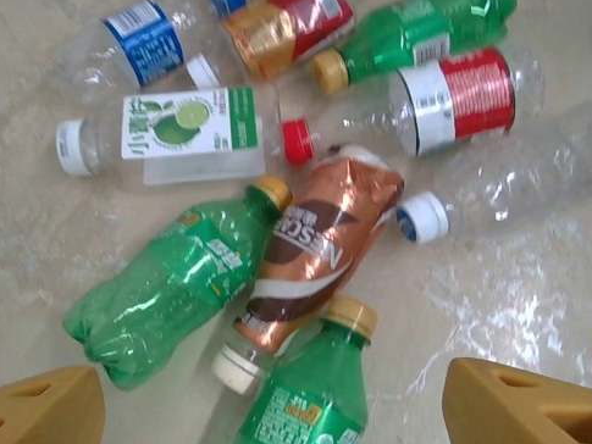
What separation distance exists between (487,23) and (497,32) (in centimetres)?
1.6

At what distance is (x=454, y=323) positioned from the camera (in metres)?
0.321

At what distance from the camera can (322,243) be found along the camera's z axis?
0.278m

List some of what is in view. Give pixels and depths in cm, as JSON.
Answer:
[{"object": "green bottle", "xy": [300, 418], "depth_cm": 23.8}]

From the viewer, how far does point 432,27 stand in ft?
1.127

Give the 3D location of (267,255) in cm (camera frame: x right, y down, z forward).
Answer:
(-1.7, 2.0, 28.9)

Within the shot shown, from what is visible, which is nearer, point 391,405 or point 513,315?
point 391,405

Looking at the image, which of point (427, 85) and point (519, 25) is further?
point (519, 25)

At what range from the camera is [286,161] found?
0.340m

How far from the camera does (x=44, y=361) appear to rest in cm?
30.1

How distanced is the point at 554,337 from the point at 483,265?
61 millimetres

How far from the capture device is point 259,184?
0.319 metres

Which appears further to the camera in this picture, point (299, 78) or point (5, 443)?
point (299, 78)

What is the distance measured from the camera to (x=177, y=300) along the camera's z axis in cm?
26.6

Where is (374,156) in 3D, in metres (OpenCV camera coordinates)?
(0.047, -0.040, 0.293)

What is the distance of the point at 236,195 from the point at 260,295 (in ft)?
0.315

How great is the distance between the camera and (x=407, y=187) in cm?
35.6

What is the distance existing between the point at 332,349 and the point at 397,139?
148mm
